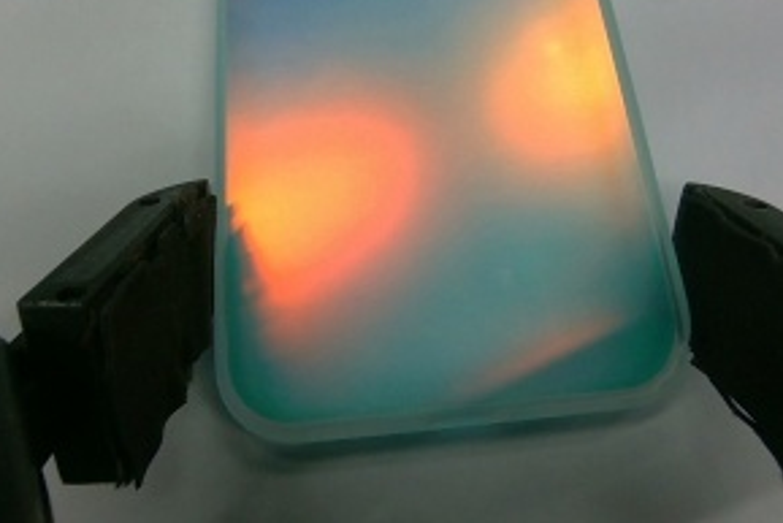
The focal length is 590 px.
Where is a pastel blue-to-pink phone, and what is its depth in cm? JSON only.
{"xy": [448, 288], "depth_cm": 8.7}
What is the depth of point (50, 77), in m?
0.119
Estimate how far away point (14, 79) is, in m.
0.119
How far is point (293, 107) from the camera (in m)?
0.098
